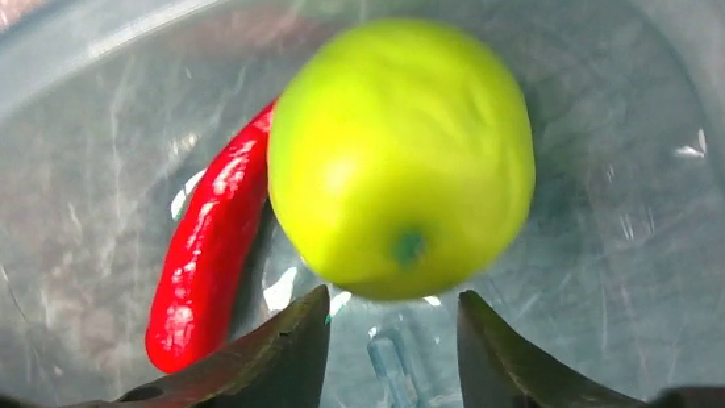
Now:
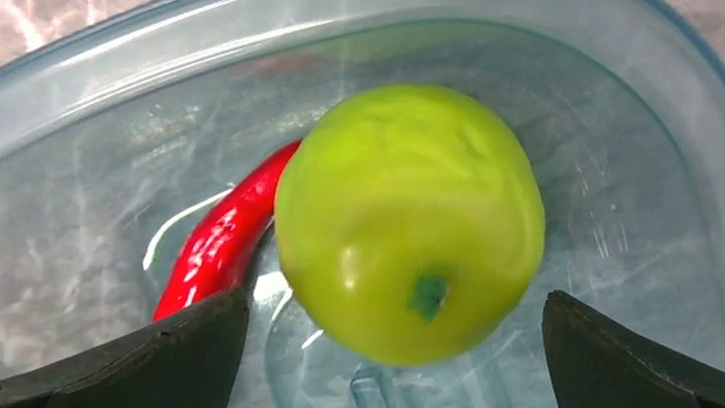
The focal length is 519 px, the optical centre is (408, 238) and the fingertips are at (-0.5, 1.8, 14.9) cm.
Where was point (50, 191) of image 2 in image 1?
[90, 158]
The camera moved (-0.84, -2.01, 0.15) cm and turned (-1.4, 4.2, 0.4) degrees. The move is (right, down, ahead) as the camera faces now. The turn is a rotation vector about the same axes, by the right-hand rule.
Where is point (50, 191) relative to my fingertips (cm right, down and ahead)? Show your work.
Same point in image 1: (90, 158)
Lens distortion: small
Corrected for the turn = (90, 158) rotated by (1.4, -4.2, -0.4) degrees = (33, 143)
Parallax in y = 143 - 191 = -48 px
Pixels from centre = 143 - 238 = -95 px
Depth = (focal length × move down - pixels from centre × move ahead) / parallax = (519 × (-2.01) - (-95) × 0.15) / (-48) = (-1043.19 - (-14.25)) / (-48) = -1028.94 / (-48) = 21.4 cm
Right of the camera ≈ -15.0 cm
Down from the camera ≈ -2.0 cm
From the fingertips = (right, down, depth) - fingertips = (-15.0, -2.0, 21.4) - (-0.5, 1.8, 14.9) = (-14.5, -3.8, 6.5) cm
Between the fingers? no
